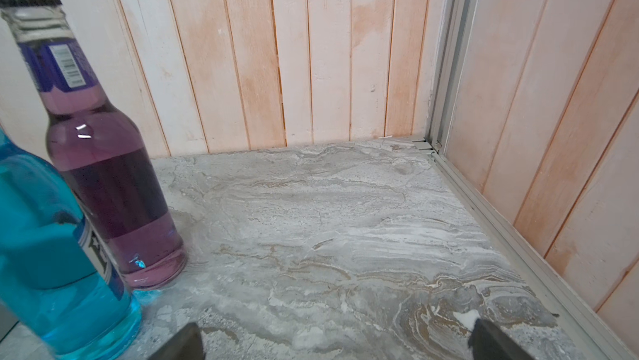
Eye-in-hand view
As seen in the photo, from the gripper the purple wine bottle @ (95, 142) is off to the left.
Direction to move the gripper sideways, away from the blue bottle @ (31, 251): right.
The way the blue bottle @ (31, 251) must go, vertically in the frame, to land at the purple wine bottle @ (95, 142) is up.
